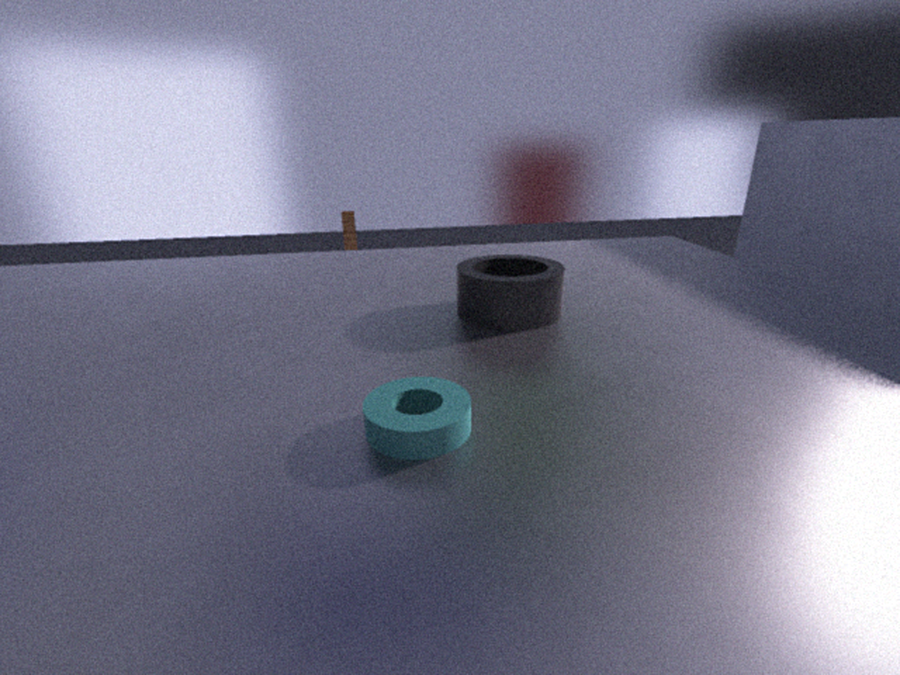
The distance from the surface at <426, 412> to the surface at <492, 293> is 164 millimeters.
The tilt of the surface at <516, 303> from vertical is 0°.
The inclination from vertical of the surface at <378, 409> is 90°.
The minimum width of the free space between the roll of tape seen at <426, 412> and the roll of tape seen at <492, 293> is 143 millimeters.
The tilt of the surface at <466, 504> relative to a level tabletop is 0°.
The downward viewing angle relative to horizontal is 23°.
